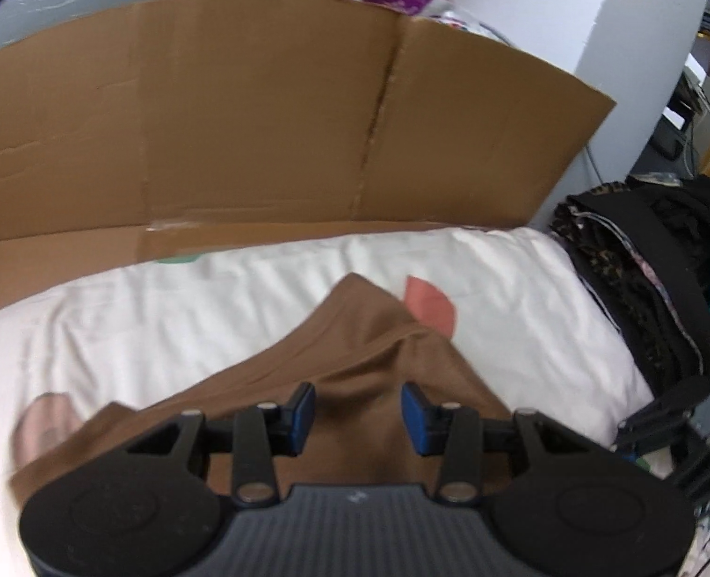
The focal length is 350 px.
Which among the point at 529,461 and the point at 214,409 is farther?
the point at 214,409

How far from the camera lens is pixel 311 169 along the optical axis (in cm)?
30.7

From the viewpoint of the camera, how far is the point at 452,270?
0.988 feet

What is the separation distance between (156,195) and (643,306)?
0.483 m

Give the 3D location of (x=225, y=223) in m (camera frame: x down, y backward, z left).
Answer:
(-0.065, -0.324, 0.129)

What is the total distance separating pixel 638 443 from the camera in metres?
0.161

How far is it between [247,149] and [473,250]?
0.232 metres

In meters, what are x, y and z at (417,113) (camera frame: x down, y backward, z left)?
(-0.153, -0.269, -0.053)

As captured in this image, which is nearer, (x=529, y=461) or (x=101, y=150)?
(x=529, y=461)

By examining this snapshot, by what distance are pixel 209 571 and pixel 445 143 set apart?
0.334 meters

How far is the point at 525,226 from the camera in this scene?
399 mm

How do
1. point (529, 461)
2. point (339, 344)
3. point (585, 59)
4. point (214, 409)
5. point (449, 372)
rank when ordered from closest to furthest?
point (529, 461) < point (214, 409) < point (449, 372) < point (339, 344) < point (585, 59)

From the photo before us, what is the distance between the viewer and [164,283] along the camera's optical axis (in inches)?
9.27

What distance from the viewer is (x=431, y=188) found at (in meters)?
0.339

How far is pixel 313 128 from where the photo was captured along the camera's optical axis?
276mm

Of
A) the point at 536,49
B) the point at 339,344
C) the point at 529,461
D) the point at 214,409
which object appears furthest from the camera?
the point at 536,49

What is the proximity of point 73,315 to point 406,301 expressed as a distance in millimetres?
262

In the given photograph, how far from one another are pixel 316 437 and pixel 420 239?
0.709 feet

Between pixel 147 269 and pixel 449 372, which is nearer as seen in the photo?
pixel 449 372

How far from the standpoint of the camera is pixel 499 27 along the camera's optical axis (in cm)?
36.2

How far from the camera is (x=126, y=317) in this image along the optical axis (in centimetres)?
20.7

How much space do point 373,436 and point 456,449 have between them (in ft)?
0.347

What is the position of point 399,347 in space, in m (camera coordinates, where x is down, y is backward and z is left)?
(0.034, -0.194, -0.025)
